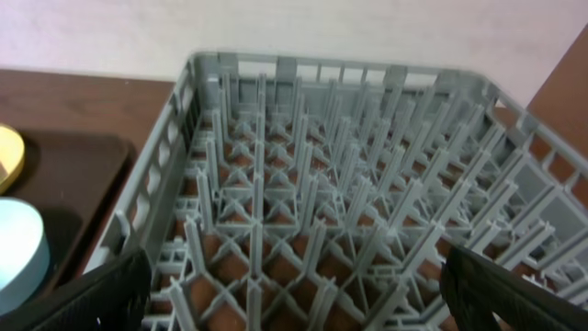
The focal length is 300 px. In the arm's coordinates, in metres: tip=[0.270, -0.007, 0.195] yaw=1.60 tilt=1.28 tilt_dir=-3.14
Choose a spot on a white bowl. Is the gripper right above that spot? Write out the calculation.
White bowl: at (23, 240)
Where the gripper would land: below the picture
Offset right in the picture ≈ -0.256 m
Offset up in the picture ≈ 0.122 m
Picture right, in the arm's axes = (cos(yaw), sin(yaw)) = (cos(1.60), sin(1.60)) = (-0.029, 1.000)
Picture up, in the arm's axes = (-sin(yaw), cos(yaw)) = (-1.000, -0.029)
Move = offset right * picture right + offset up * picture up = -0.256 * (-0.029, 1.000) + 0.122 * (-1.000, -0.029) = (-0.115, -0.260) m
Target = tip + move = (0.270, -0.007) + (-0.115, -0.260) = (0.155, -0.267) m
Length of the move = sqrt((-0.115)^2 + (-0.260)^2) = 0.284 m
Lined up (within 0.02 m)? 0.284 >= 0.02, so no
